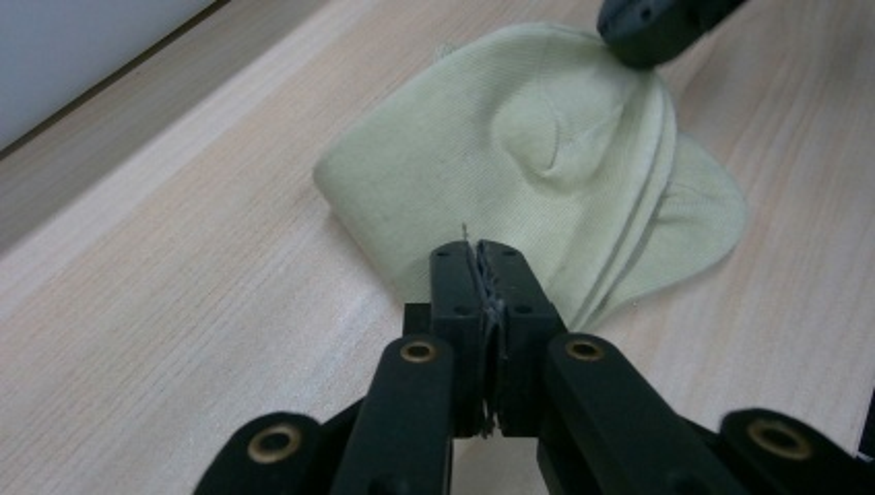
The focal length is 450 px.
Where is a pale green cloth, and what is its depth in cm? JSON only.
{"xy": [521, 147], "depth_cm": 10.9}
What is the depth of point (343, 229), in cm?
12.8
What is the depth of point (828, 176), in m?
0.138
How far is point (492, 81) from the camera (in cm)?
10.7
